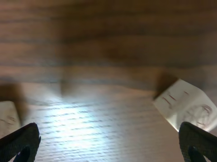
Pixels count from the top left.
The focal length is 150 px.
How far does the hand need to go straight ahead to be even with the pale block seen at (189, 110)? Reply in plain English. Around 0.9 cm to go.
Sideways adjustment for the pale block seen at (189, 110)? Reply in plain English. Approximately 5.5 cm to the right.
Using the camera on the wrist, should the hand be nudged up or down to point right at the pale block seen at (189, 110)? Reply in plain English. Move the hand up.
